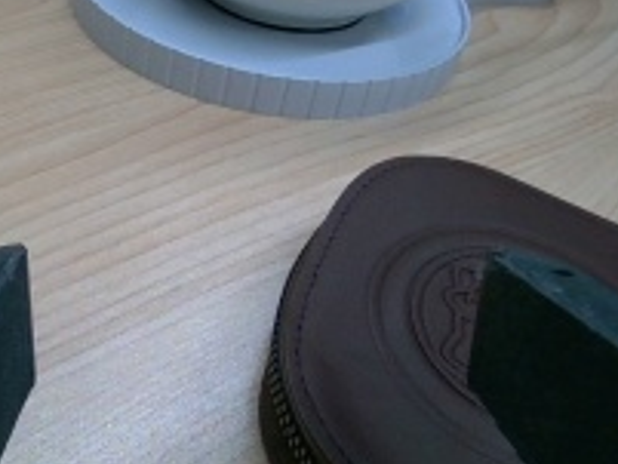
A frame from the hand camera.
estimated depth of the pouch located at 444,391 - 13.7 cm
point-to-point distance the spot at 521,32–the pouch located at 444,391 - 24.2 cm
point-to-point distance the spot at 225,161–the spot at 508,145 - 10.7 cm
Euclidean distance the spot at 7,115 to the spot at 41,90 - 1.8 cm
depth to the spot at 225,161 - 21.3 cm
